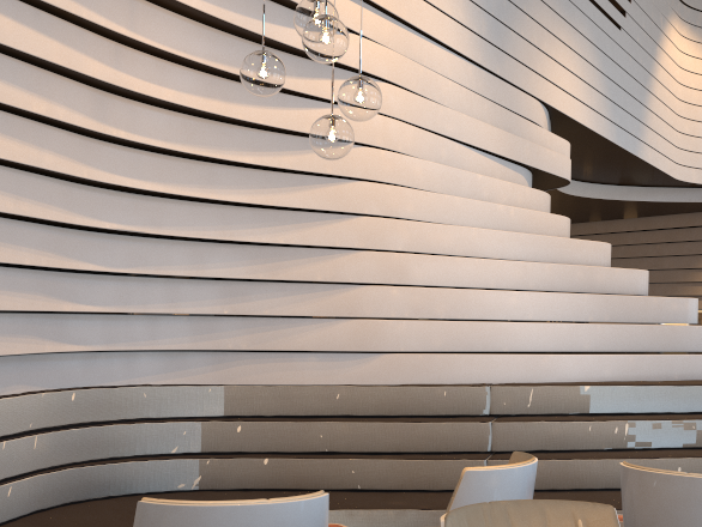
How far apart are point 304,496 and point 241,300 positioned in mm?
2464

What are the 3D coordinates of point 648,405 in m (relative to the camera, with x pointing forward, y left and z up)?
(5.96, -1.72, -0.82)

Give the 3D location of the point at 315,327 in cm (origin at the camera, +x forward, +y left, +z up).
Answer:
(550, 18, -33)

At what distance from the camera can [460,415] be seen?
5.66 metres

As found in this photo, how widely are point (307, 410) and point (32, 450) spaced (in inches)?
56.6

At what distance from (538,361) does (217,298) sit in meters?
1.87

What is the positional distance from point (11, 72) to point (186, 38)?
3.08 feet

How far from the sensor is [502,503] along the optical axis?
9.54 feet

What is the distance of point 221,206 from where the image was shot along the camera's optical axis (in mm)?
5171

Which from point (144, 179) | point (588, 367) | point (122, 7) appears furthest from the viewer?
point (588, 367)

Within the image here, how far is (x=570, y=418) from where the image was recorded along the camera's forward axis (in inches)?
224

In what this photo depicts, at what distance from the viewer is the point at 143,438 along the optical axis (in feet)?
17.0

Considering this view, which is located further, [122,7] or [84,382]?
[84,382]

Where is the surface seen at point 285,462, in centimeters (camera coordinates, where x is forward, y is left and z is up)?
(531, 33, -101)

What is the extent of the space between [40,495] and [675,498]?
274 cm

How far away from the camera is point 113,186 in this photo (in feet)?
15.3

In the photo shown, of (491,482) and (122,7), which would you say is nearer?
(491,482)

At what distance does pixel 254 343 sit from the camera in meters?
5.42

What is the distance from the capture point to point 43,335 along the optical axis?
462cm

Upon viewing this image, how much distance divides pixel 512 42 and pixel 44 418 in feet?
13.7

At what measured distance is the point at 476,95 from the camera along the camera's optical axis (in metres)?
6.76

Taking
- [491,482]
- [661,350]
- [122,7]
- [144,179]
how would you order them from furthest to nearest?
[661,350], [144,179], [122,7], [491,482]

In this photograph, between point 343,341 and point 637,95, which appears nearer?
point 343,341
